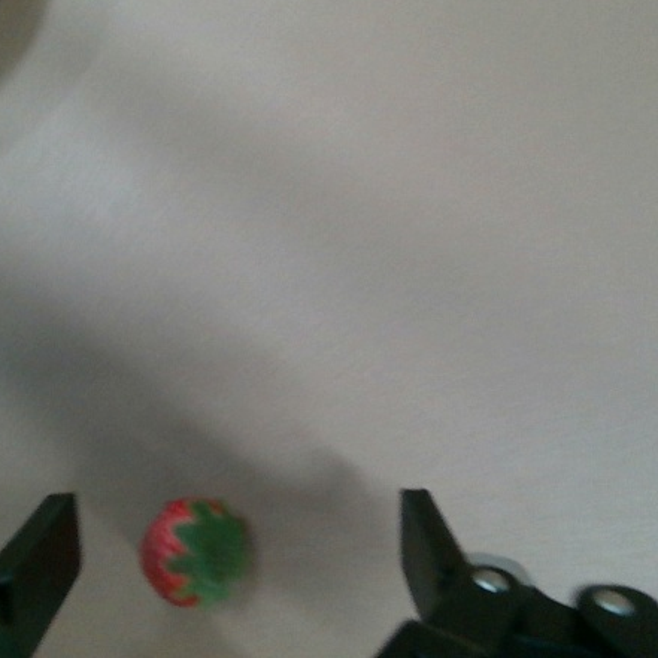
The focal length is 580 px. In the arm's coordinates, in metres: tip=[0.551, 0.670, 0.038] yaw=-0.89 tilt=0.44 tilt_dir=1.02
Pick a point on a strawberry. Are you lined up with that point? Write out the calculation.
Strawberry: at (194, 549)
Where the gripper would land: (259, 507)
Gap right in the picture ≈ -0.018 m
Gap up in the picture ≈ -0.011 m
Picture right, in the arm's axes = (cos(yaw), sin(yaw)) = (cos(-0.89), sin(-0.89)) = (0.629, -0.777)
Picture up, in the arm's axes = (-sin(yaw), cos(yaw)) = (0.777, 0.629)
Move = gap right × picture right + gap up × picture up = -0.018 × (0.629, -0.777) + (-0.011) × (0.777, 0.629) = (-0.020, 0.007) m
New position = tip + move = (0.551, 0.670) + (-0.020, 0.007) = (0.531, 0.677) m
Distance to move = √((-0.020)² + 0.007²) = 0.021 m
Lined up (within 0.02 m)? 0.021 ≥ 0.02, so no
